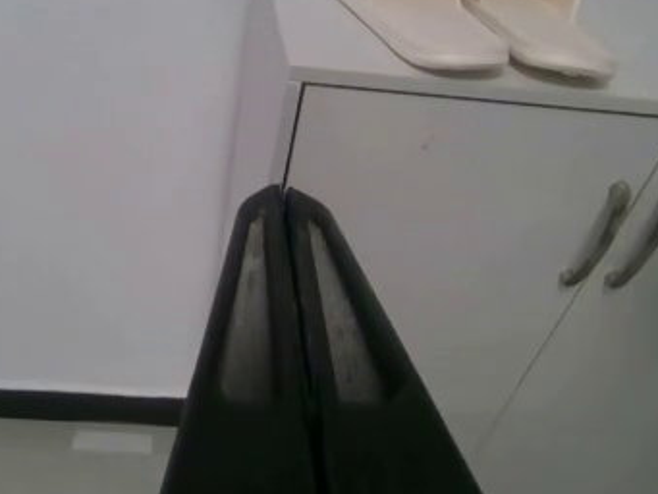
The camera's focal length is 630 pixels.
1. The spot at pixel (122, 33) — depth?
66.7cm
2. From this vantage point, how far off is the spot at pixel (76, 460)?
98.9cm
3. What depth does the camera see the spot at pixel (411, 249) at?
51.5cm
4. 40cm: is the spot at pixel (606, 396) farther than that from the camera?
yes
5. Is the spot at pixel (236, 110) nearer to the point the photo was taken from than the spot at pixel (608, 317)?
no
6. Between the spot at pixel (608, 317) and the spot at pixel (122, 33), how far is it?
56.6cm
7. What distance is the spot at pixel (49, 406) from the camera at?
99.4cm
